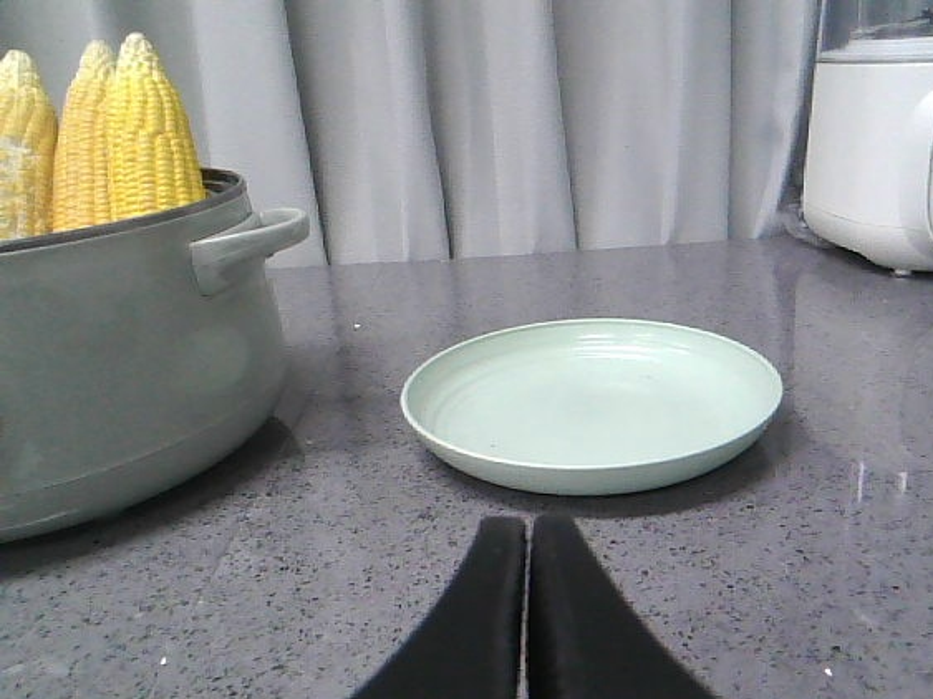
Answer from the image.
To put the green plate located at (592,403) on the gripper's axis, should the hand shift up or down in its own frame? down
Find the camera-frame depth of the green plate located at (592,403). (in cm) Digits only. 46.2
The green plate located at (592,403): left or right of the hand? right
